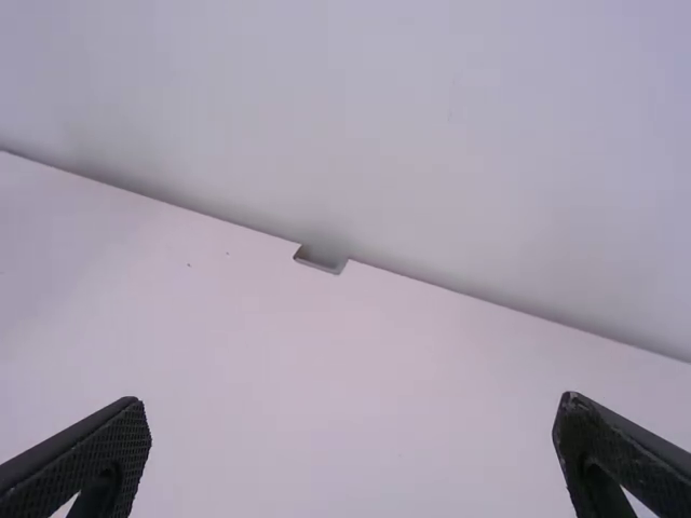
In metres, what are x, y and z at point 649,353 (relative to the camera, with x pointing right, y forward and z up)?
(0.330, 0.457, -0.098)

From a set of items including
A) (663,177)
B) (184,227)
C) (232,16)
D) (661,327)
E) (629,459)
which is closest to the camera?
(629,459)

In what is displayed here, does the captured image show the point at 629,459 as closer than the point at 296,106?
Yes

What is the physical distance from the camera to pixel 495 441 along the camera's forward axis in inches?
15.00

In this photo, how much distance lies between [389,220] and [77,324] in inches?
14.29

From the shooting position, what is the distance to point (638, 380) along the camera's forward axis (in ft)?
1.417

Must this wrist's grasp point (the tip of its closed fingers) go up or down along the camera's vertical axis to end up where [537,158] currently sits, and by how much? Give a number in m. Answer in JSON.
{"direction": "up", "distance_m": 0.133}

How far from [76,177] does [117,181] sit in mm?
56

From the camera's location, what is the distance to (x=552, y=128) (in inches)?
14.58

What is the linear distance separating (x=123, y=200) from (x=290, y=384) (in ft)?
1.277

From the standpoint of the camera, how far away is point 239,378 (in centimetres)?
41.5

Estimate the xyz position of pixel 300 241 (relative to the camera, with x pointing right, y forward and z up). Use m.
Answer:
(-0.063, 0.584, 0.031)

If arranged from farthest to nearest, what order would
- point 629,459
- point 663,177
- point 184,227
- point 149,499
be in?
point 184,227, point 663,177, point 149,499, point 629,459

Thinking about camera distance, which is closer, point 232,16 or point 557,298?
point 232,16

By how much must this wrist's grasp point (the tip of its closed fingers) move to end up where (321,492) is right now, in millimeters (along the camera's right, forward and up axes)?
(-22, 250, -153)

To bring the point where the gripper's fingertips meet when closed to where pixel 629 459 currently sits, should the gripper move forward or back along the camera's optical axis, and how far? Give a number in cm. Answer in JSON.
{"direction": "back", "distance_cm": 2.5}

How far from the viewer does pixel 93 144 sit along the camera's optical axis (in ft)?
2.035

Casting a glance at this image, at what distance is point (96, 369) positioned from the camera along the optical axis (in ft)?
1.357

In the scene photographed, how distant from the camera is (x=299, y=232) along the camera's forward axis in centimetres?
57.4

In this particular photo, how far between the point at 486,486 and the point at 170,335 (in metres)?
0.337

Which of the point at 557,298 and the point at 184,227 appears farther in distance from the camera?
the point at 184,227

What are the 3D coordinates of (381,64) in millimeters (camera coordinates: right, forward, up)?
(32, 390, 185)

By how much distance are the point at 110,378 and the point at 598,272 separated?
19.92 inches

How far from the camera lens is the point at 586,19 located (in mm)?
314

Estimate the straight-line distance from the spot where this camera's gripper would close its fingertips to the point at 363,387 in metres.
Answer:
0.330

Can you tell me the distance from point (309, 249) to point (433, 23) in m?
0.312

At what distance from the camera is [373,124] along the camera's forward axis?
432 millimetres
